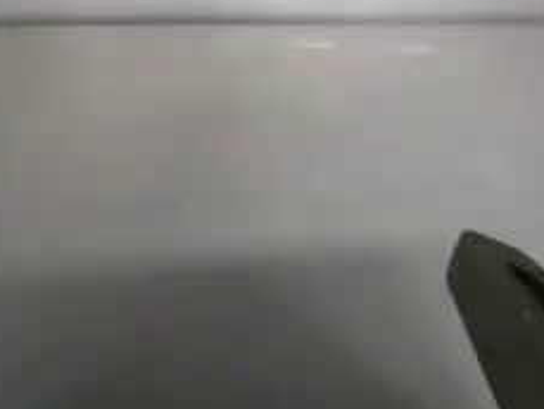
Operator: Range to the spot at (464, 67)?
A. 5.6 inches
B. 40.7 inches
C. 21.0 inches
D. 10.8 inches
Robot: D. 10.8 inches
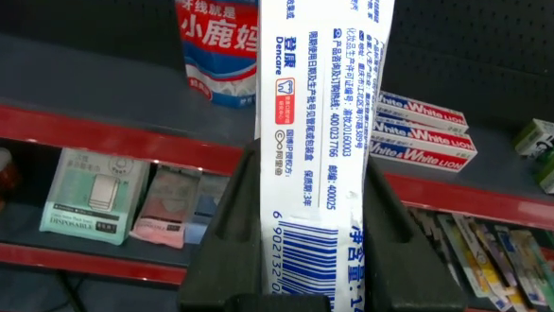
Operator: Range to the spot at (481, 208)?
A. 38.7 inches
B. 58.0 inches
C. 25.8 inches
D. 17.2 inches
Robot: D. 17.2 inches
